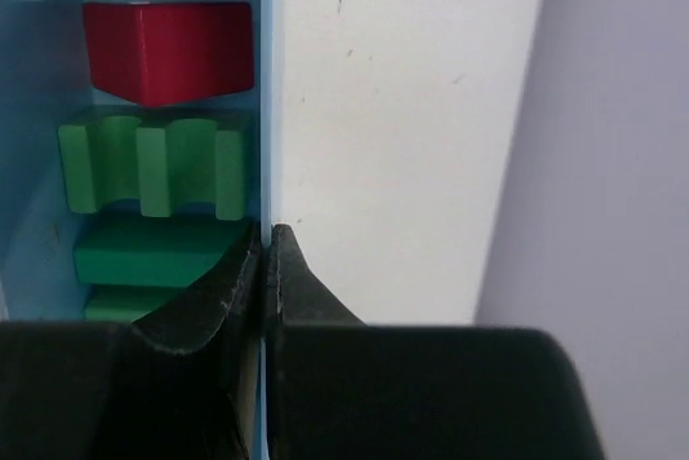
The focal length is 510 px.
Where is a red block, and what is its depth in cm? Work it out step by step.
Location: (156, 53)
Endpoints: (168, 5), (169, 104)
Size in pixels = √((169 − 168)² + (104 − 5)²) = 99 px
True size ≈ 2.7 cm
Depth = focal length × true size ÷ size in pixels = 510 × 2.7 ÷ 99 = 13.9 cm
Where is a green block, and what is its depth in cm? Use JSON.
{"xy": [128, 247], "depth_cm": 16.5}
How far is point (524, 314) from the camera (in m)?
0.535
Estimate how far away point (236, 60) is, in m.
0.159
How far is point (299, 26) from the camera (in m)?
0.255
